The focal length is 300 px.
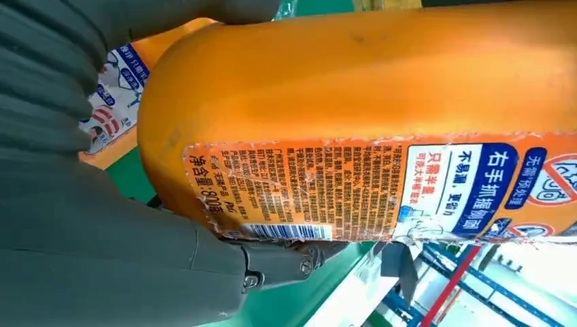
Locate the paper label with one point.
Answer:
[354, 191]

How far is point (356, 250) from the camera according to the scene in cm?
70.4
